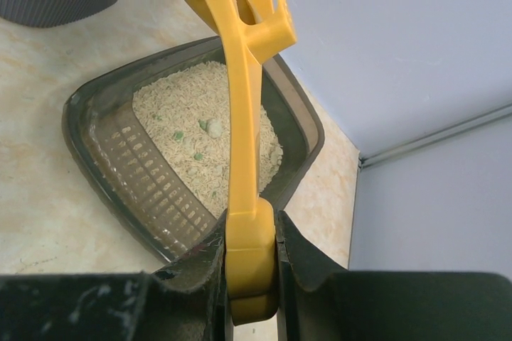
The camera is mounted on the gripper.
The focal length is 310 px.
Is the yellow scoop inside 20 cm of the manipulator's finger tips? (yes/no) Yes
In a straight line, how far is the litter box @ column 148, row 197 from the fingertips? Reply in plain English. Looks like 18.9 cm.
